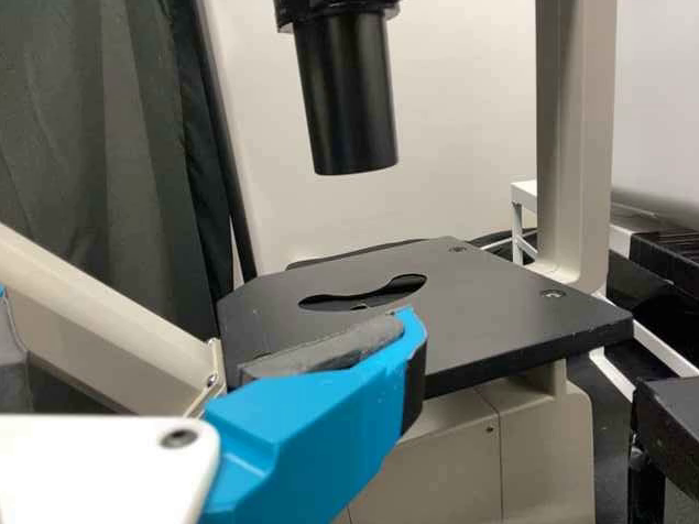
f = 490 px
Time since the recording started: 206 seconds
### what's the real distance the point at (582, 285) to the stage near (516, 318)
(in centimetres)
9.2

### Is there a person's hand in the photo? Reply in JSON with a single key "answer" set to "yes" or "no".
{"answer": "no"}

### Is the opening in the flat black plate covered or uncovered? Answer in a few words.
Uncovered

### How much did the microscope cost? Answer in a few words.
Can't tell from the photo

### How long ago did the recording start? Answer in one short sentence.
The recording started 206 seconds ago.

